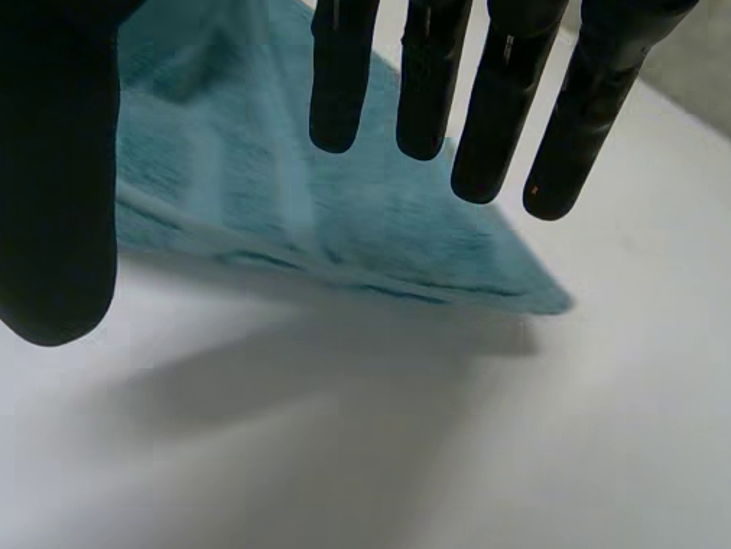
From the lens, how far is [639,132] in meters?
0.487

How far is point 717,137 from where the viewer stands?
22.57 inches

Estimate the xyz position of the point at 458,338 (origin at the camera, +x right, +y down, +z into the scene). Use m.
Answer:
(0.034, 0.024, 0.210)

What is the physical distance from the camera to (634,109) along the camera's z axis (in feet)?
1.743

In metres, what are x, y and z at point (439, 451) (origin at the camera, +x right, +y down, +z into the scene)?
(0.022, 0.053, 0.171)

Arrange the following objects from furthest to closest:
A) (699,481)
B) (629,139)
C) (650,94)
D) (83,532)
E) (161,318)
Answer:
1. (650,94)
2. (629,139)
3. (699,481)
4. (161,318)
5. (83,532)

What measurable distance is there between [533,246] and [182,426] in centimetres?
19.5

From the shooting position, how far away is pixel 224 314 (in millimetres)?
173

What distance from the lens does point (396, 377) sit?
0.185m

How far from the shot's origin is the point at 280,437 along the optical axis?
6.06 inches

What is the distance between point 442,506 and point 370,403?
36mm

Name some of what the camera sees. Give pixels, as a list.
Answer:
- towel (308, 197)

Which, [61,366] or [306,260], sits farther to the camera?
[306,260]

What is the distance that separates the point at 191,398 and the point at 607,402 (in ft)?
0.504

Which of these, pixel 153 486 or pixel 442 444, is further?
pixel 442 444

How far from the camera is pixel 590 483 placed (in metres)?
0.186

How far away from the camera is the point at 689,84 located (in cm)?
59.2
